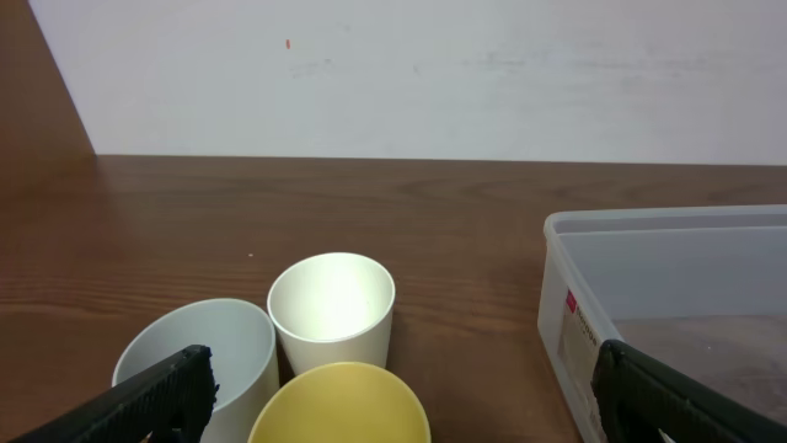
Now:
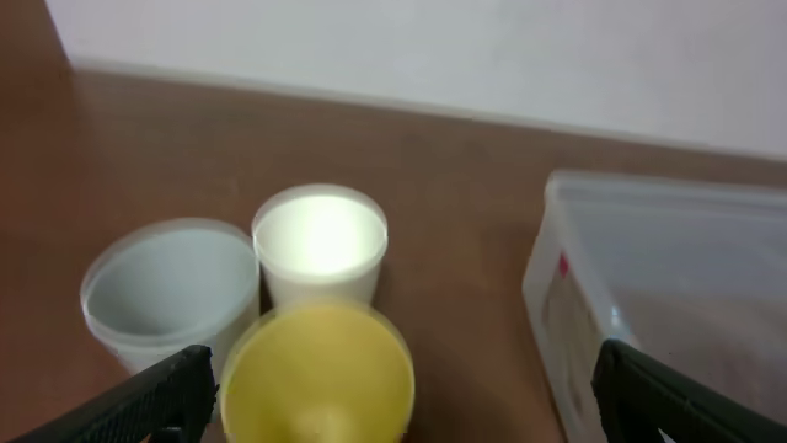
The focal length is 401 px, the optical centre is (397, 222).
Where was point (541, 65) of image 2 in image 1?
[532, 106]
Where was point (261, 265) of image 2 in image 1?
[276, 331]
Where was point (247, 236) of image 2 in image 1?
[263, 306]
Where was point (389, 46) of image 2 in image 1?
[385, 104]
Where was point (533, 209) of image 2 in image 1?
[540, 245]
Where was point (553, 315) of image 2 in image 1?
[568, 352]
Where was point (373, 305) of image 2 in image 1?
[389, 358]
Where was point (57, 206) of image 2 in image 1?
[85, 287]
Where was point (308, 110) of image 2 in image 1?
[314, 171]
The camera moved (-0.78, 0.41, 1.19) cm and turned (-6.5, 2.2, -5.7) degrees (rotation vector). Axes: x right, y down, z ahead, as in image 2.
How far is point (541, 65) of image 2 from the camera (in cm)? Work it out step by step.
Same point in image 1: (532, 106)
Lens distortion: small
Corrected for the turn = (532, 106) rotated by (6.5, -2.2, 5.7) degrees = (533, 71)
Parallax in x = 533 - 541 = -8 px, too small to triangulate
Depth ≈ 52.7 cm
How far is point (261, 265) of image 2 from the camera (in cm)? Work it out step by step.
Same point in image 1: (276, 331)
Lens distortion: small
Corrected for the turn = (276, 331) rotated by (6.5, -2.2, 5.7) degrees = (254, 271)
Parallax in x = 254 - 261 = -7 px, too small to triangulate
Depth ≈ 21.4 cm
